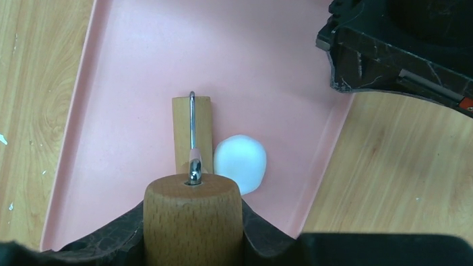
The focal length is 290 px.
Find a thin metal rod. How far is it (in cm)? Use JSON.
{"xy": [193, 104], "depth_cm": 21.6}
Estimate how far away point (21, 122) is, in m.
0.249
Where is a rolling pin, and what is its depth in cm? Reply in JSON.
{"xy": [193, 198], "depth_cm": 8.0}
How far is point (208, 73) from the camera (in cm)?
24.4
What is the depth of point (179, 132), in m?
0.225
